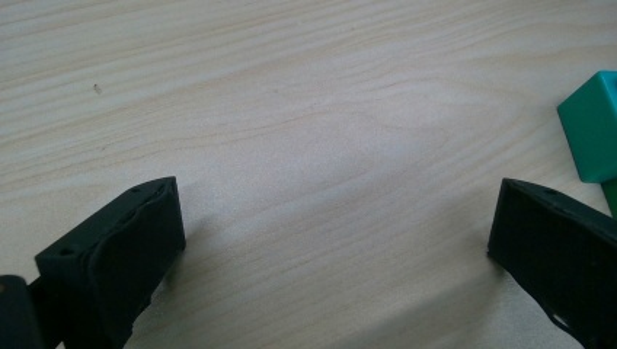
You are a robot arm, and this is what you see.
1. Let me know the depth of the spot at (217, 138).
Roughly 11.3 cm
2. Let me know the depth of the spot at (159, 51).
Roughly 13.3 cm
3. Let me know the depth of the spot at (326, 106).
Roughly 11.9 cm
